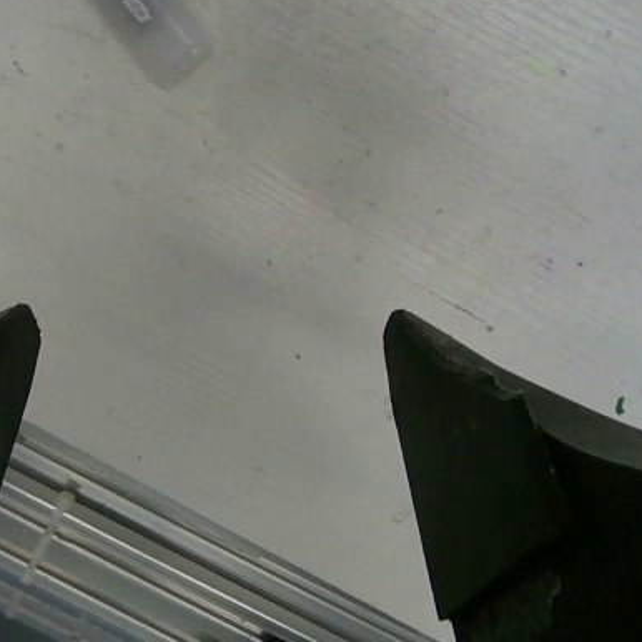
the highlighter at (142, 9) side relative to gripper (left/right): Left.
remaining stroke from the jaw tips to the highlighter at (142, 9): 0.124 metres.
